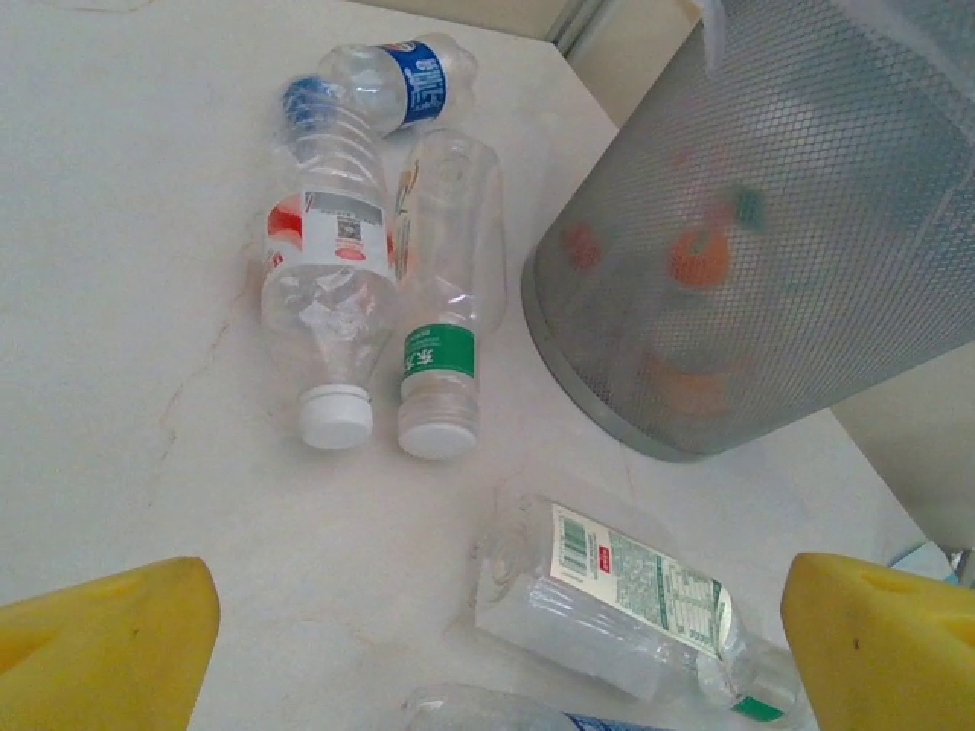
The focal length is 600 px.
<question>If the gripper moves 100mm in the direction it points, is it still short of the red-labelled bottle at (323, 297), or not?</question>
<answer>yep</answer>
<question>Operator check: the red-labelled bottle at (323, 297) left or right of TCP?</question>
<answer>left</answer>
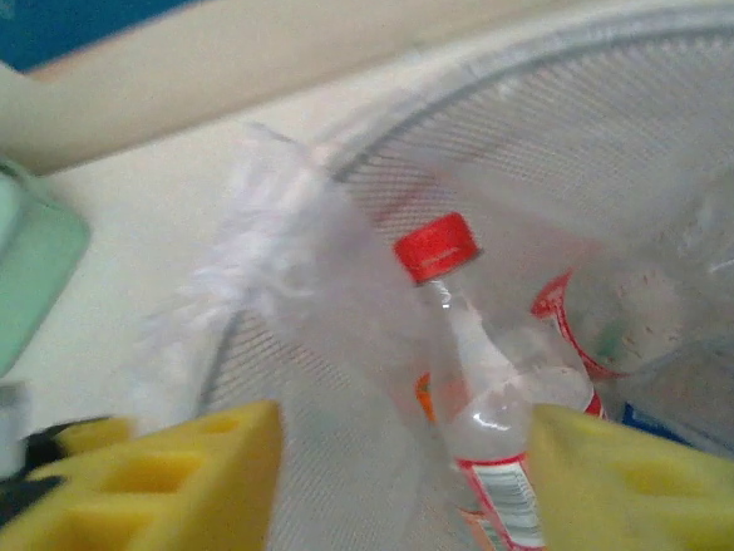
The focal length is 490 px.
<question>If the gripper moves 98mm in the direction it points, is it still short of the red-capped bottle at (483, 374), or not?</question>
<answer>nope</answer>
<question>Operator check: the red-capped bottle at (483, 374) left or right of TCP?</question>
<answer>right</answer>
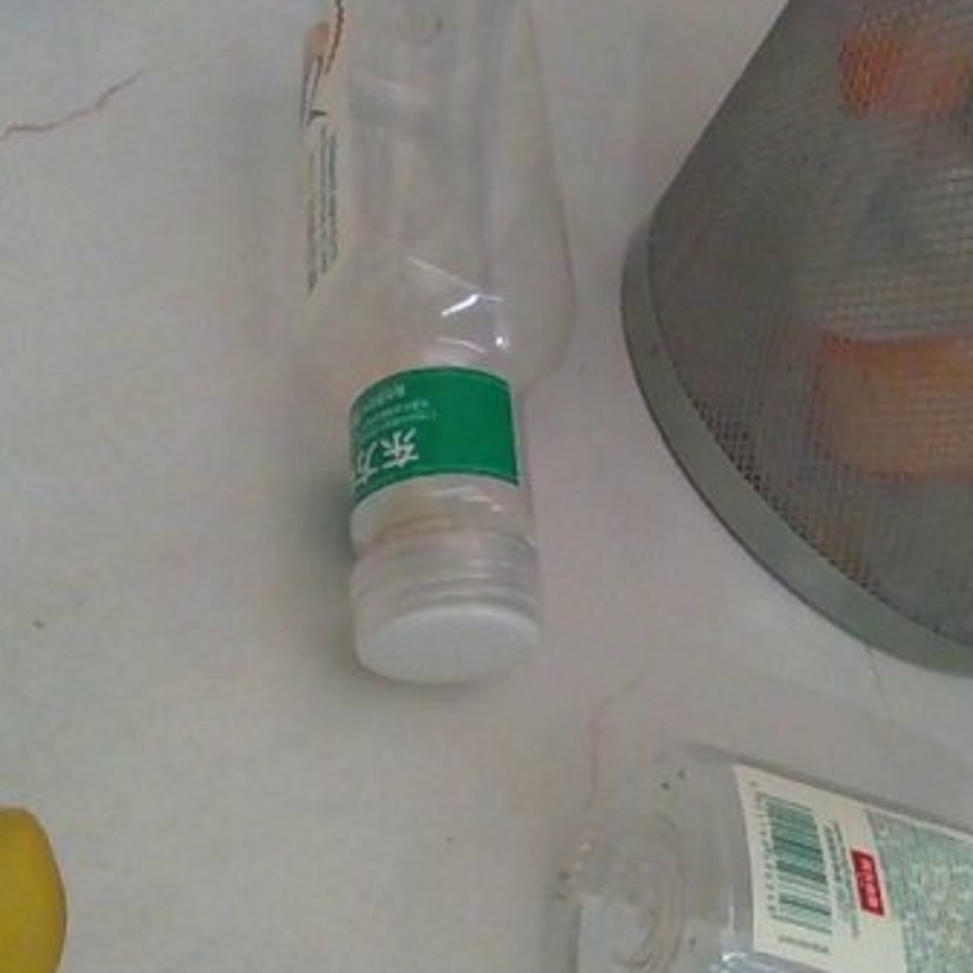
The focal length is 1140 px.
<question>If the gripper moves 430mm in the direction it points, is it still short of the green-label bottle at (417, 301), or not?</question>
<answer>nope</answer>
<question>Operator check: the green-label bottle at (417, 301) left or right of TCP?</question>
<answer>left</answer>
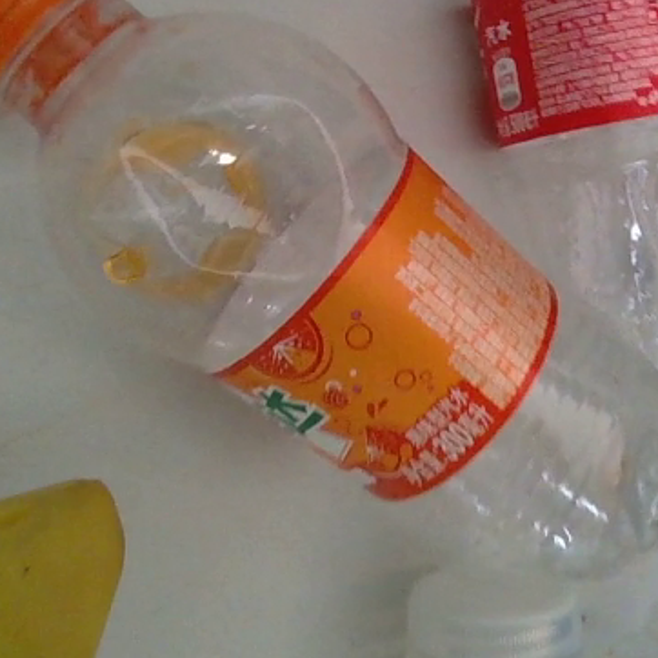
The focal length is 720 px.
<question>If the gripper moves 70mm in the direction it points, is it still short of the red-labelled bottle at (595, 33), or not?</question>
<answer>yep</answer>
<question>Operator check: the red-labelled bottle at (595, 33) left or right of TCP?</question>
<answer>right</answer>
